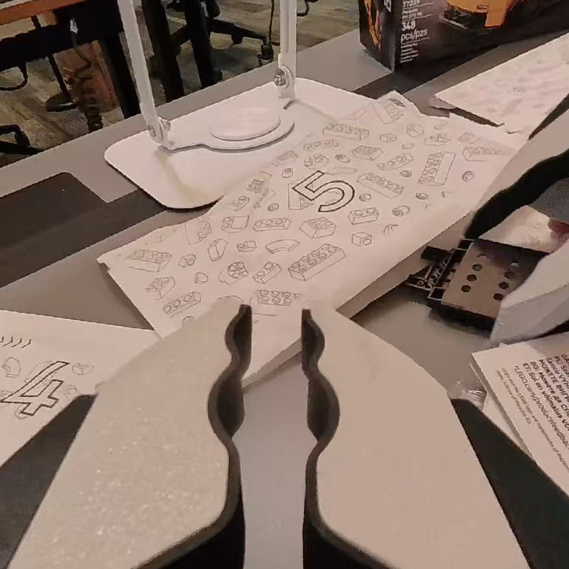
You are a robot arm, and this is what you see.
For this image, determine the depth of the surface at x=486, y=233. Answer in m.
Looks like 0.297 metres.

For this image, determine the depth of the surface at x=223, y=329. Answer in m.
Looks like 0.112 metres.

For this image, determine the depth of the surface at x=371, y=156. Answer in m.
Looks like 0.351 metres.

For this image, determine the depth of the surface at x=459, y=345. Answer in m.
Looks like 0.252 metres.

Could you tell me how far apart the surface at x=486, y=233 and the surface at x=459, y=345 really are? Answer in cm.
It's about 7.8 centimetres.

